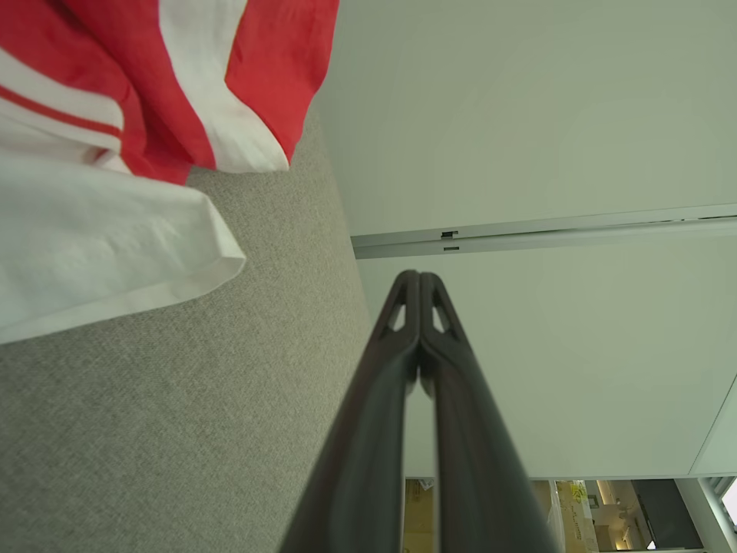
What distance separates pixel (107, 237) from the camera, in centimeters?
Pixel (107, 237) is at a depth of 9.3 cm.

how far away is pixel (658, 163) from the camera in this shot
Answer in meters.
Relative to the camera, pixel (658, 163) sits at a depth of 0.529 m.

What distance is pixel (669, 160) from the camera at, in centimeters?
The range from the camera to pixel (669, 160) is 52.3 cm.

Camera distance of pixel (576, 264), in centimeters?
The camera sees pixel (576, 264) at a depth of 66.2 cm.

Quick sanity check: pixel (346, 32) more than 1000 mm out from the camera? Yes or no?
no

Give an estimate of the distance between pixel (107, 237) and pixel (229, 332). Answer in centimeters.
The actual distance between pixel (107, 237) and pixel (229, 332) is close to 11.7 cm.

